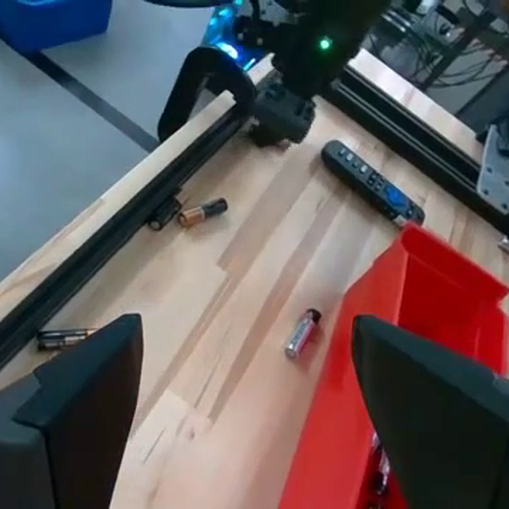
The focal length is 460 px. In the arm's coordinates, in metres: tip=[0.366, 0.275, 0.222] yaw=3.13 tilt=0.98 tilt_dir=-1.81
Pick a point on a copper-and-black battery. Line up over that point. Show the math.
Copper-and-black battery: pixel (191, 217)
Spot straight below the gripper: (114, 478)
Offset right in the image ≈ 0.040 m
Offset up in the image ≈ 0.213 m
Image right, in the arm's axes = (cos(yaw), sin(yaw)) = (cos(3.13), sin(3.13)) = (-1.000, 0.012)
Image up, in the arm's axes = (-sin(yaw), cos(yaw)) = (-0.012, -1.000)
Move = offset right × image right + offset up × image up = 0.040 × (-1.000, 0.012) + 0.213 × (-0.012, -1.000) = (-0.043, -0.213) m
Goal = tip + move = (0.366, 0.275) + (-0.043, -0.213) = (0.323, 0.062) m
Length of the move = √((-0.043)² + (-0.213)²) = 0.217 m
Lined up before moving (within 0.02 m)? 0.217 ≥ 0.02, so no
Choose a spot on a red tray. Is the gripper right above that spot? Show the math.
Red tray: pixel (424, 289)
Spot straight below the gripper: (114, 478)
Offset right in the image ≈ 0.243 m
Offset up in the image ≈ 0.157 m
Image right, in the arm's axes = (cos(yaw), sin(yaw)) = (cos(3.13), sin(3.13)) = (-1.000, 0.012)
Image up, in the arm's axes = (-sin(yaw), cos(yaw)) = (-0.012, -1.000)
Move = offset right × image right + offset up × image up = 0.243 × (-1.000, 0.012) + 0.157 × (-0.012, -1.000) = (-0.245, -0.154) m
Goal = tip + move = (0.366, 0.275) + (-0.245, -0.154) = (0.121, 0.121) m
Length of the move = √((-0.245)² + (-0.154)²) = 0.289 m
Lined up (within 0.02 m)? 0.289 ≥ 0.02, so no
